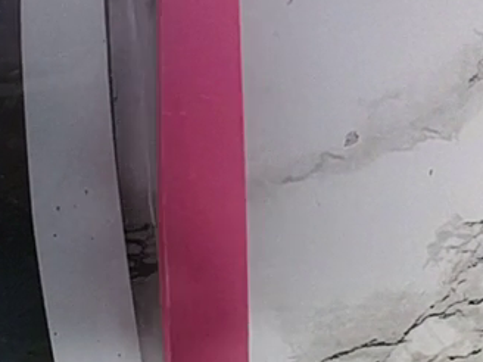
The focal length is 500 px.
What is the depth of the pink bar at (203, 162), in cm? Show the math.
Actual span ≈ 2.4 cm
Edge pixels: (159, 164), (244, 162)
Span in pixels = √((244 − 159)² + (164 − 162)²) = 85 px
Depth = focal length × actual span ÷ span in pixels = 500 × 2.4 ÷ 85 = 14.1 cm
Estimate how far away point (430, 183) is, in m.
0.165
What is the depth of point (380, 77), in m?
0.164
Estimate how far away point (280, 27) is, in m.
0.157
